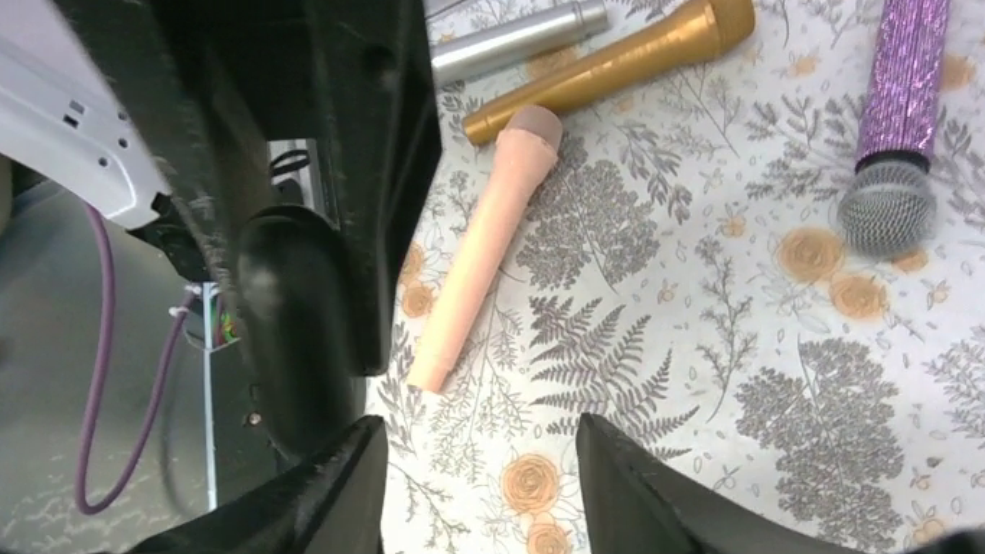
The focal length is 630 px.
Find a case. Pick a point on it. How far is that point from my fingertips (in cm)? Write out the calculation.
Where the fingertips would meet: at (481, 428), depth ≈ 14.9 cm
Case: at (292, 322), depth ≈ 14.5 cm
Ahead = object depth - fingertip depth = 14.5 - 14.9 = -0.4 cm
Right of the fingertips ≈ -4.4 cm
Down from the fingertips ≈ -2.5 cm
Total distance = √(ahead² + right² + down²) = √((-0.4)² + (-4.4)² + (-2.5)²) = 5.1 cm
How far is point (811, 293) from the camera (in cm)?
39.8
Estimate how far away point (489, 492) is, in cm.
42.4
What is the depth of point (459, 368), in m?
0.467
